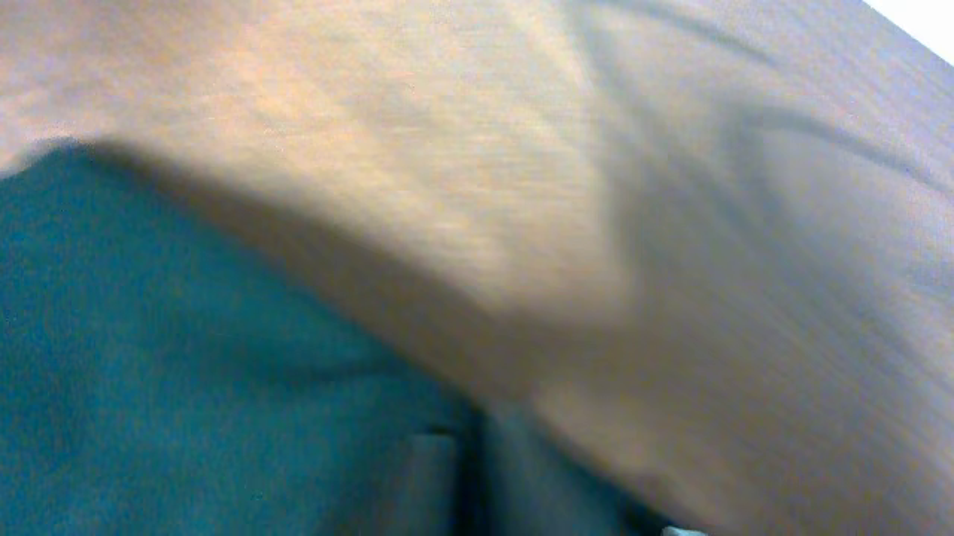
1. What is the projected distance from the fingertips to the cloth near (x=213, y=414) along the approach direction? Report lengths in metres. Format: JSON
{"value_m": 0.048}
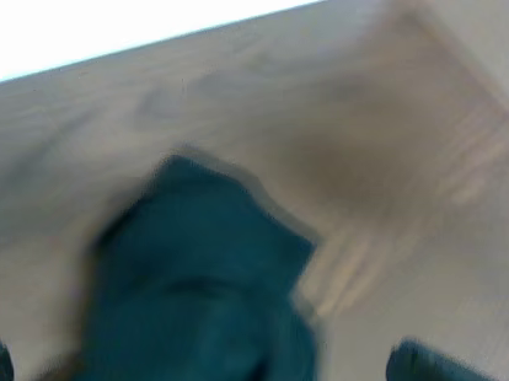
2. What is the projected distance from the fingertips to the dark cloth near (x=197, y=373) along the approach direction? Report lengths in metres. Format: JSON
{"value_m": 0.124}
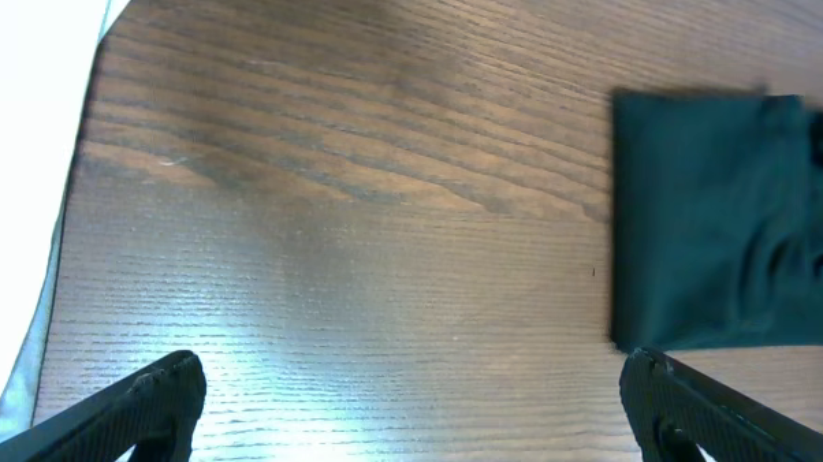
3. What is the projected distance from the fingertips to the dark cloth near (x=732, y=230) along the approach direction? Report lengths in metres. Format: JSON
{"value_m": 0.231}
